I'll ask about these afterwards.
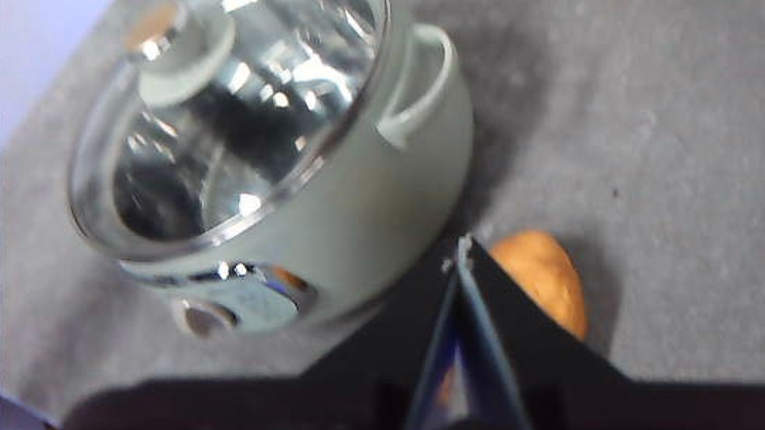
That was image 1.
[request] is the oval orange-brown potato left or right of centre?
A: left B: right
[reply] B
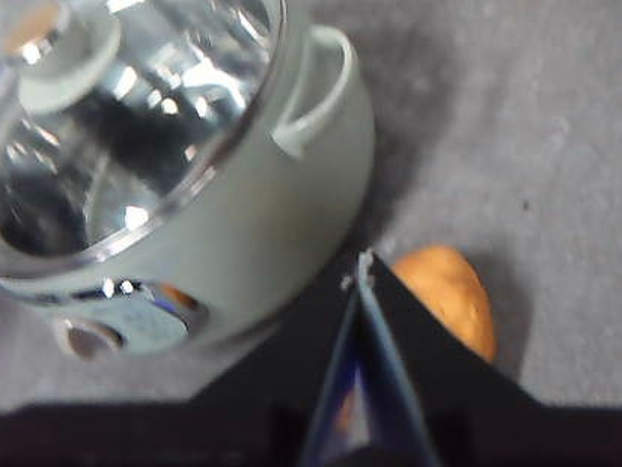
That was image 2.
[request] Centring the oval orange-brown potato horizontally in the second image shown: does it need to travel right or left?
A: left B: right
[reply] A
